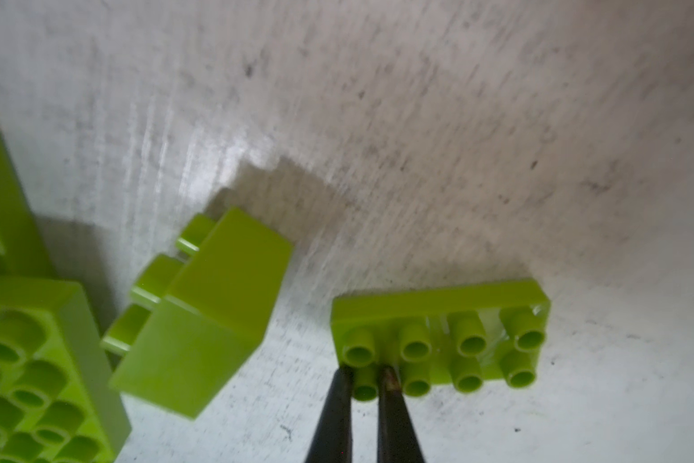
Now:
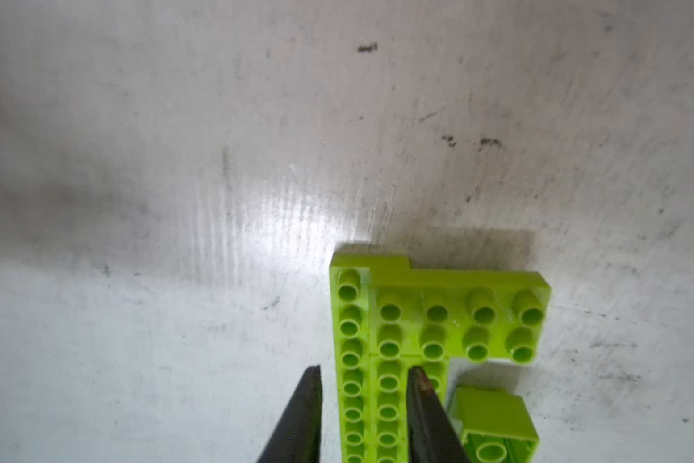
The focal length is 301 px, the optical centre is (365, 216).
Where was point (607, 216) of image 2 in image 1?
[473, 174]
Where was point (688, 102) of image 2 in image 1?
[612, 14]
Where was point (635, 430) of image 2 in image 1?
[467, 442]
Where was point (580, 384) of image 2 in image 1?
hidden
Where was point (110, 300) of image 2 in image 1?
out of view
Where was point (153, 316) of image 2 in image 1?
out of view
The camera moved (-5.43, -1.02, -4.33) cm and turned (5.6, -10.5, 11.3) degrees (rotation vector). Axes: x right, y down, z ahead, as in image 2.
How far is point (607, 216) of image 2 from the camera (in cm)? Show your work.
Same point in image 1: (473, 174)
Lens distortion: small
With the camera's turn undone = (473, 174) rotated by (-5.6, 10.5, -11.3) degrees = (530, 174)
Disparity in x = 530 - 607 = -77 px
Pixels from centre = 530 - 365 = 165 px
Depth = (focal length × move right - pixels from centre × move ahead) / disparity = (301 × (-5.43) - 165 × (-4.33)) / (-77) = (-1634.43 - (-714.45)) / (-77) = -919.98 / (-77) = 11.9 cm
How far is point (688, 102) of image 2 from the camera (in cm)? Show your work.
Same point in image 1: (612, 14)
Lens distortion: small, but non-square pixels can throw off triangulation
Depth ≈ 10.4 cm
